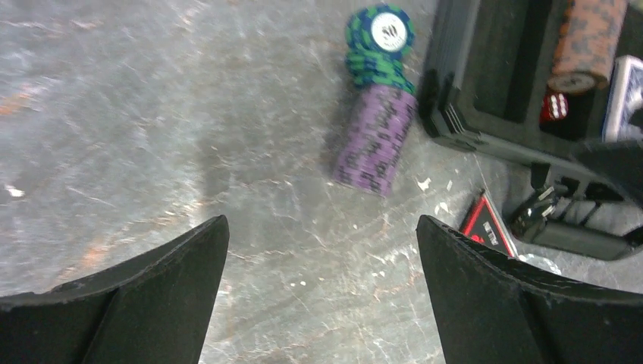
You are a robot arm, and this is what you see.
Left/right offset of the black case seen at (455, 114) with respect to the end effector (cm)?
8.2 cm right.
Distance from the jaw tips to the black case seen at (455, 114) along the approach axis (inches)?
3.2 in.
